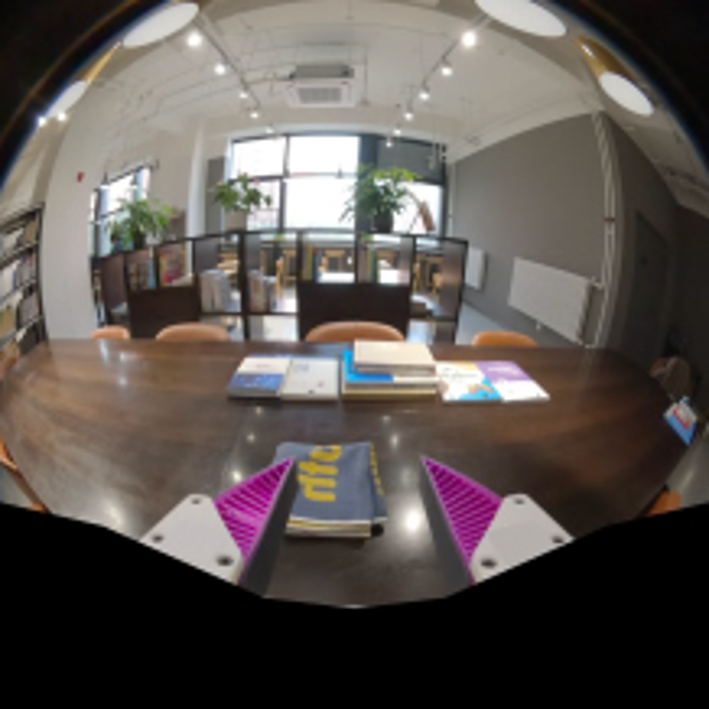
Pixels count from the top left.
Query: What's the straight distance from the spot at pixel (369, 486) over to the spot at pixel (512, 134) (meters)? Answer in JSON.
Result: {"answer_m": 4.72}
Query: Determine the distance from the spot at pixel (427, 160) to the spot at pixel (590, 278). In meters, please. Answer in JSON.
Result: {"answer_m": 4.66}
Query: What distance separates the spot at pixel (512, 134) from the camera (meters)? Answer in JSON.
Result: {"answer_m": 2.68}
